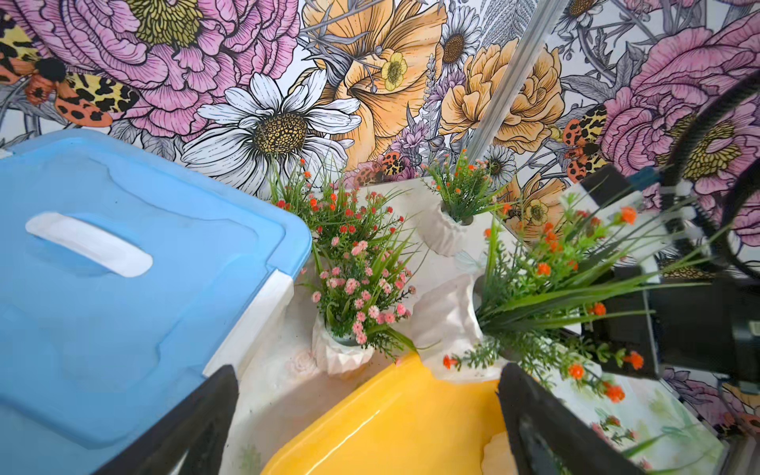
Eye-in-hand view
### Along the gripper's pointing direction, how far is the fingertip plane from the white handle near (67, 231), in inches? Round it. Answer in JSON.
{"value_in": 6}

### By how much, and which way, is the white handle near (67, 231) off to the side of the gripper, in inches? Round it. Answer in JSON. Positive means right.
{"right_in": -10}

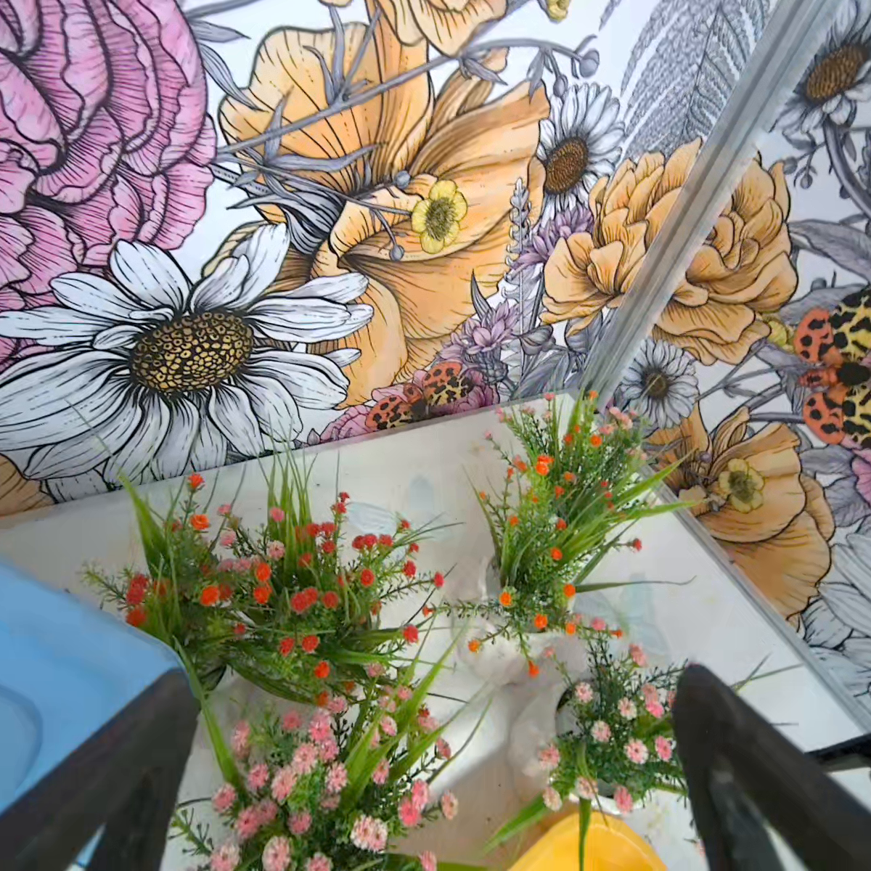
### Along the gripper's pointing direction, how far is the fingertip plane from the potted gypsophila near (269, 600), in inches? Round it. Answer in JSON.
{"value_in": 6}

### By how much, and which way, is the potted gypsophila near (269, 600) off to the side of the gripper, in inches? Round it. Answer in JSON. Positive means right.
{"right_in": -4}

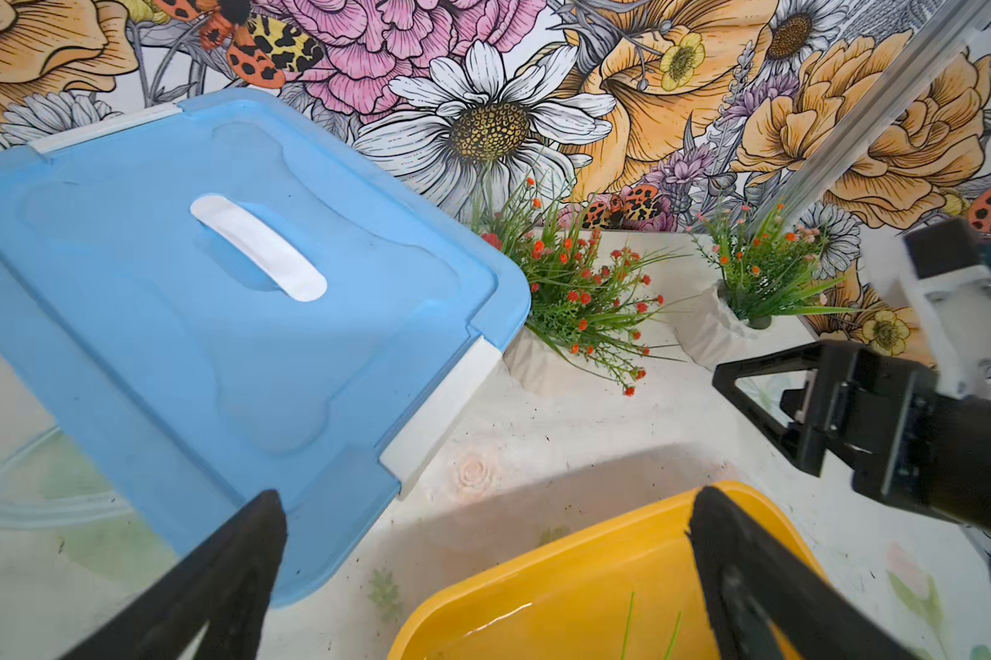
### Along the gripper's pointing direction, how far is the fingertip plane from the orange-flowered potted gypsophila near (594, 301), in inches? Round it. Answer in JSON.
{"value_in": 10}

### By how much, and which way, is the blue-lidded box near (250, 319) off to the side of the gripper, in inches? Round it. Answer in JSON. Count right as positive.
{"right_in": -6}

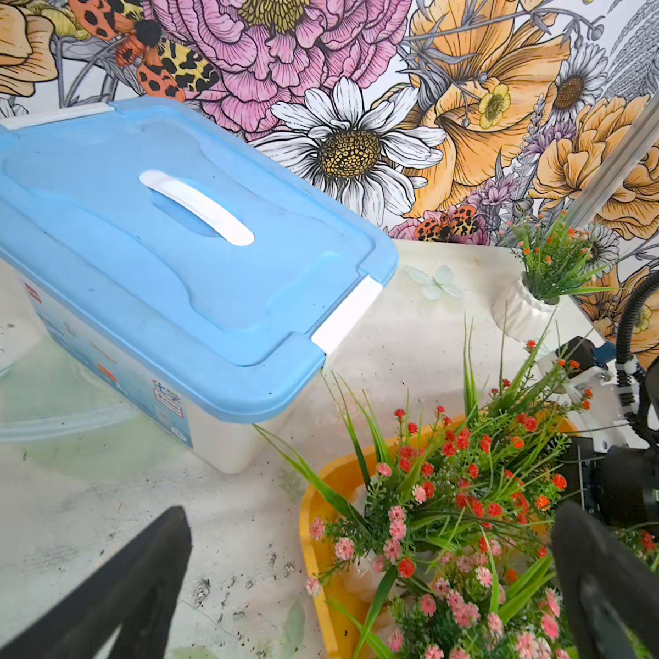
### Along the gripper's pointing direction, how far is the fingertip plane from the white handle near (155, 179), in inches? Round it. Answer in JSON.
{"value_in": 11}

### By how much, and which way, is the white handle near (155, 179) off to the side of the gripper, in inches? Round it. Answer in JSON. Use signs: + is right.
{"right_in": -8}

